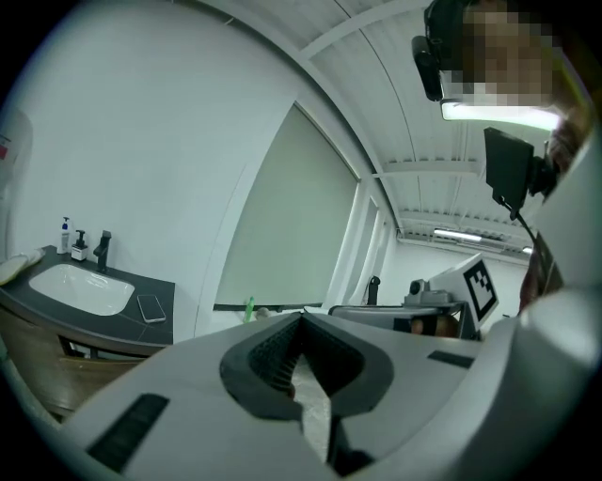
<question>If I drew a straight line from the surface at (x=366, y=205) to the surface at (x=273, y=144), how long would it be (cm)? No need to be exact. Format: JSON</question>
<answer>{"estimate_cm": 164}</answer>
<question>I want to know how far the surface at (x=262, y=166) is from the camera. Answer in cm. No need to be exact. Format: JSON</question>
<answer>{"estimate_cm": 102}</answer>
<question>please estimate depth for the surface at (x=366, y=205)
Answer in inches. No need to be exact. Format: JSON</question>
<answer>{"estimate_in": 81}</answer>
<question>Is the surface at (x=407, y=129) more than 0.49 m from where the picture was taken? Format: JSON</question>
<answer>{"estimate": true}</answer>
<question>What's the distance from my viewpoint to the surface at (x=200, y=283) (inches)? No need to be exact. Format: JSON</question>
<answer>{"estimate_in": 29}</answer>
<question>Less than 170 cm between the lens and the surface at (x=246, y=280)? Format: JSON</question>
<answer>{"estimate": true}</answer>
